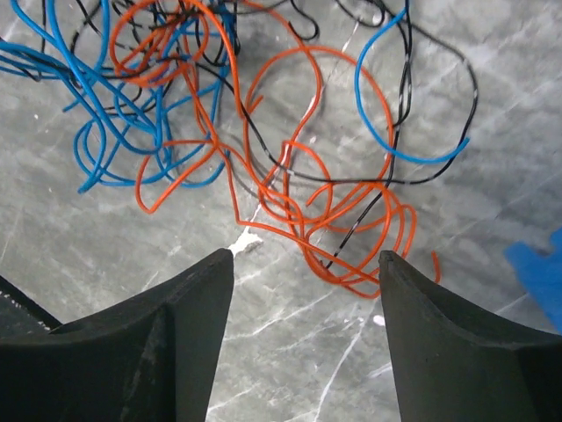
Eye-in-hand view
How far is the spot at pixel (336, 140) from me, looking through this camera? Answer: It's about 18.1 centimeters away.
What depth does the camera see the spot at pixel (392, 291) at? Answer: I'd estimate 11.3 centimeters.
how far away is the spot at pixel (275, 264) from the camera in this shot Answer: Looks like 20.5 centimeters.
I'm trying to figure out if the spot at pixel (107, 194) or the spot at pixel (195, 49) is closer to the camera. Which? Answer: It's the spot at pixel (195, 49).
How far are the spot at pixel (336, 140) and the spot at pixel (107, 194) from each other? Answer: Roughly 14.2 centimeters in a straight line.
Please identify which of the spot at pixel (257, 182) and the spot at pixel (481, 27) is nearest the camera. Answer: I'd say the spot at pixel (481, 27).
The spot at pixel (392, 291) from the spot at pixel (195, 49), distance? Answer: Approximately 15.4 centimeters.
